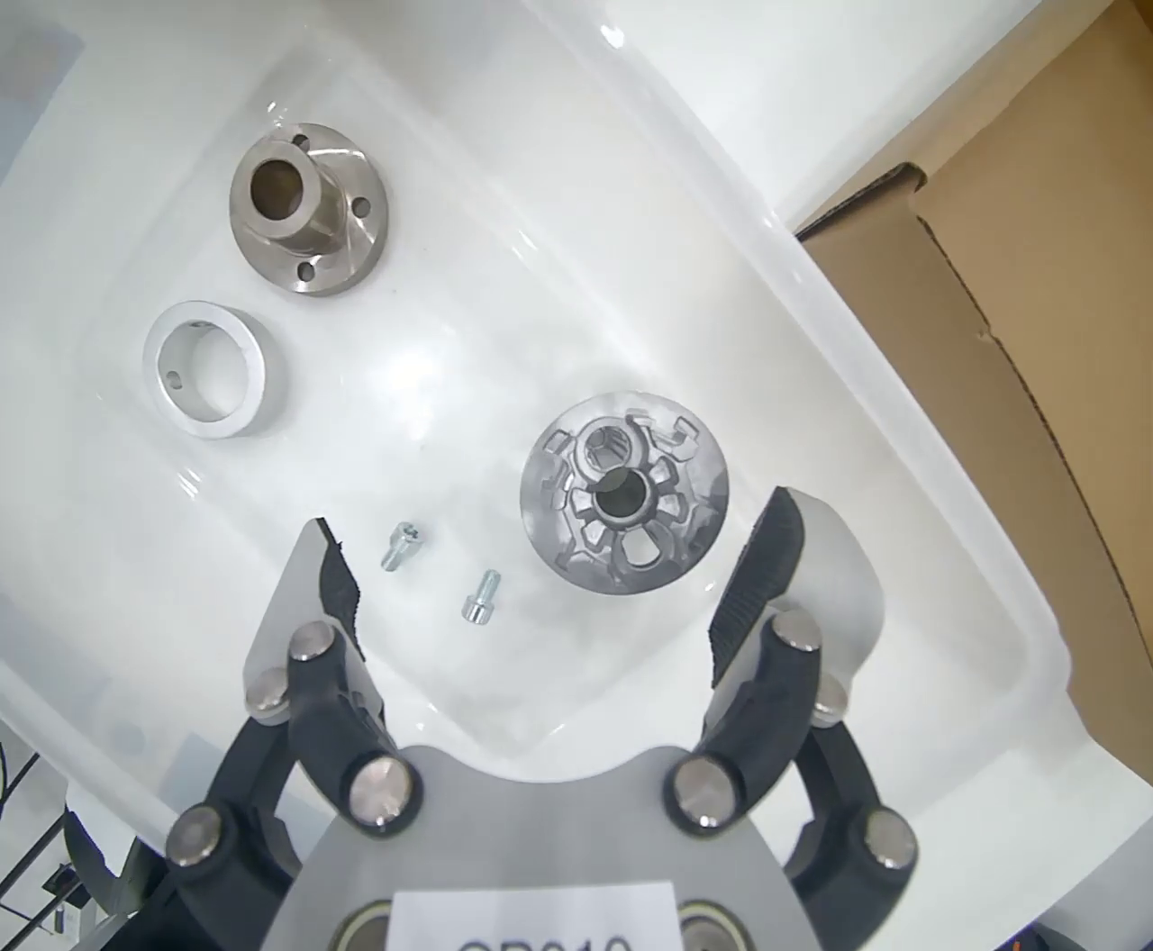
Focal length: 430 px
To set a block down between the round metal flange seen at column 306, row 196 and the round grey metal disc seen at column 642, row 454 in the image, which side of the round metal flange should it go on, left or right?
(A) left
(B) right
(B) right
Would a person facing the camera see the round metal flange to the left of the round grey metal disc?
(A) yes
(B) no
(B) no
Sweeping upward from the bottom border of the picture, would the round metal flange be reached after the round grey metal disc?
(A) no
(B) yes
(B) yes
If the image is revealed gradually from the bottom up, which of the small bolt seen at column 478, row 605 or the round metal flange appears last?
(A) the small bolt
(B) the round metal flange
(B) the round metal flange
